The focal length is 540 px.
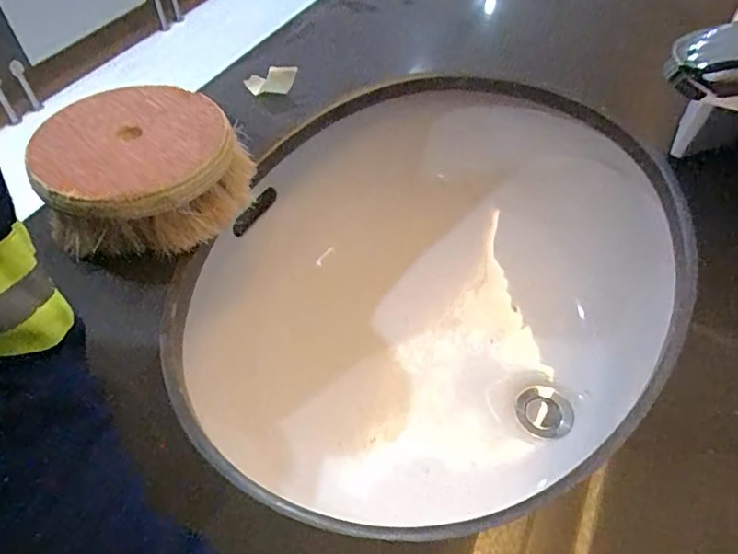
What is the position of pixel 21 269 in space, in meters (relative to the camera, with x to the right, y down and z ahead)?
(-0.156, -0.004, 0.241)

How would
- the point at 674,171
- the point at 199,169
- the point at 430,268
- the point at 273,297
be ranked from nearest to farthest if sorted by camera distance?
the point at 199,169, the point at 674,171, the point at 273,297, the point at 430,268

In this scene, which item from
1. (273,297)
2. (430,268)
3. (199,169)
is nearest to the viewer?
(199,169)

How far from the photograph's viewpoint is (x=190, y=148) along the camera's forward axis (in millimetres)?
362

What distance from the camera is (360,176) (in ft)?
1.801

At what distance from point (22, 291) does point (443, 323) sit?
1.316 feet

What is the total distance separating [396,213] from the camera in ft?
1.873

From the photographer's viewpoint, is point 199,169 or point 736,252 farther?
point 736,252

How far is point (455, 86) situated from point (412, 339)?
26.1 centimetres

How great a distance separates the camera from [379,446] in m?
0.469

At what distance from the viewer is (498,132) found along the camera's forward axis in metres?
0.590

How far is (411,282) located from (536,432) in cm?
19.2

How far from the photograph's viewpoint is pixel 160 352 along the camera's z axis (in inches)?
12.90

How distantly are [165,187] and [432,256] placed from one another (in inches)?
12.48

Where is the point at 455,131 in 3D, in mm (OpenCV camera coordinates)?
(94, -160, 587)

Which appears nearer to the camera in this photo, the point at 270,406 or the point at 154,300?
the point at 154,300

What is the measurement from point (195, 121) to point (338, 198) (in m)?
0.197

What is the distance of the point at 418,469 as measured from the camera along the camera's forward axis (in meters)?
0.457

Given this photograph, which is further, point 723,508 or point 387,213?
point 387,213

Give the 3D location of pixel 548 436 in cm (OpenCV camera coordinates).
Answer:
(16.5, 14.7, 49.3)

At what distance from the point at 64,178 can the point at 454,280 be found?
382 millimetres

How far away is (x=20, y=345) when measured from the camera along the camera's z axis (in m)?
0.232

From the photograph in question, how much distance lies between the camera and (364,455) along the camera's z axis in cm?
46.0
